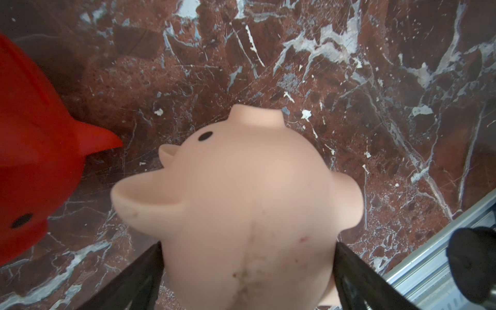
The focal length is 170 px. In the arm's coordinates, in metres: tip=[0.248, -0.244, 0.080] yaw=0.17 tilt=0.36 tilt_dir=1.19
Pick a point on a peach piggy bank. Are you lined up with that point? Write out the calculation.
Peach piggy bank: at (247, 208)
Where the gripper would land: (247, 252)
Gap right in the picture ≈ -0.005 m
Gap up in the picture ≈ 0.037 m
Picture right, in the arm's axes = (cos(yaw), sin(yaw)) = (cos(0.17), sin(0.17)) = (0.986, 0.169)
Picture up, in the arm's axes = (-sin(yaw), cos(yaw)) = (-0.169, 0.986)
Move = gap right * picture right + gap up * picture up = -0.005 * (0.986, 0.169) + 0.037 * (-0.169, 0.986) = (-0.011, 0.036) m
New position = tip + move = (0.248, -0.244) + (-0.011, 0.036) = (0.237, -0.208) m
Length of the move = sqrt((-0.011)^2 + 0.036^2) = 0.038 m
Lined up (within 0.02 m)? 0.038 >= 0.02, so no
